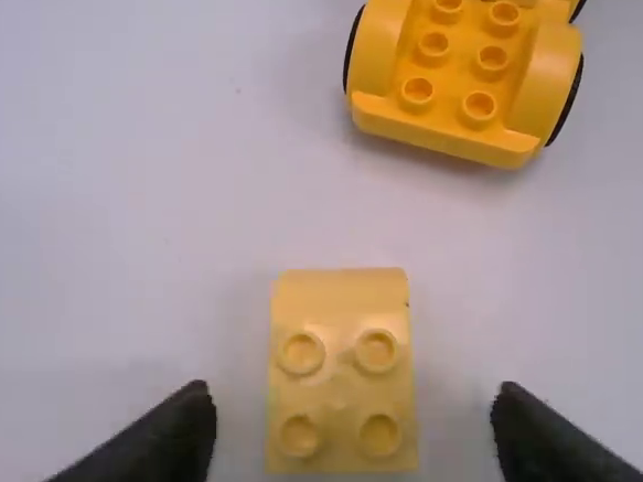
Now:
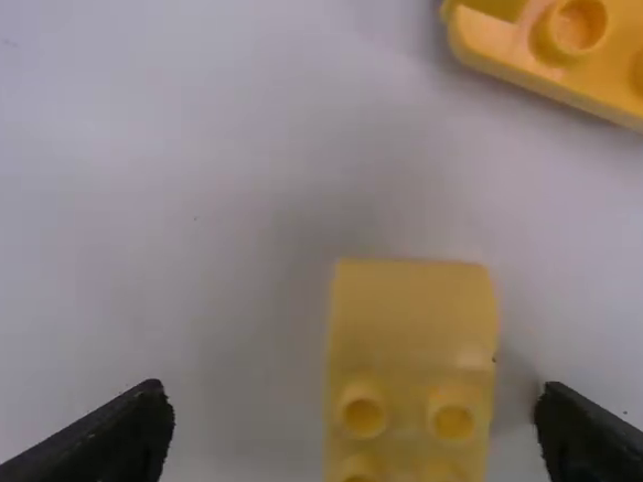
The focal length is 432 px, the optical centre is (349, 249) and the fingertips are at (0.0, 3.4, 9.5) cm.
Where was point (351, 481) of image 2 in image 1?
[292, 422]
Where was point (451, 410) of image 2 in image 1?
[376, 340]
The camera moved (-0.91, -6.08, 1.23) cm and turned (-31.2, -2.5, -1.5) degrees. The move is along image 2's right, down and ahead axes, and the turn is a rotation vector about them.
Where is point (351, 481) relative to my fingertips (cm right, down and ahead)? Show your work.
In image 1: (292, 422)
Lens distortion: small
Corrected for the turn = (292, 422) rotated by (31.2, 2.5, 1.5) degrees = (313, 176)
Disparity in y = 176 − 481 = -305 px
Pixels from centre = 176 − 249 = -73 px
Depth = (focal length × move down − pixels from centre × move ahead) / disparity = (432 × (-6.08) − (-73) × 1.23) / (-305) = (-2626.56 − (-89.79)) / (-305) = -2536.77 / (-305) = 8.3 cm
Right of the camera = (x − centre x) × depth / focal length = (351 − 349) × 8.3 / 432 = 0.0 cm
Down from the camera = (y − centre y) × depth / focal length = (481 − 249) × 8.3 / 432 = 4.5 cm
From the fingertips = (right, down, depth) − fingertips = (0.0, 4.5, 8.3) − (0.0, 3.4, 9.5) = (0.0, 1.1, -1.2) cm
Between the fingers? yes
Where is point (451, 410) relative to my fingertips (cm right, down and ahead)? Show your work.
In image 1: (376, 340)
Lens distortion: small
Corrected for the turn = (376, 340) rotated by (31.2, 2.5, 1.5) degrees = (398, 99)
Disparity in y = 99 − 410 = -311 px
Pixels from centre = 99 − 249 = -150 px
Depth = (focal length × move down − pixels from centre × move ahead) / disparity = (432 × (-6.08) − (-150) × 1.23) / (-311) = (-2626.56 − (-184.5)) / (-311) = -2442.06 / (-311) = 7.9 cm
Right of the camera = (x − centre x) × depth / focal length = (451 − 349) × 7.9 / 432 = 1.9 cm
Down from the camera = (y − centre y) × depth / focal length = (410 − 249) × 7.9 / 432 = 2.9 cm
From the fingertips = (right, down, depth) − fingertips = (1.9, 2.9, 7.9) − (0.0, 3.4, 9.5) = (1.9, -0.5, -1.6) cm
Between the fingers? maybe
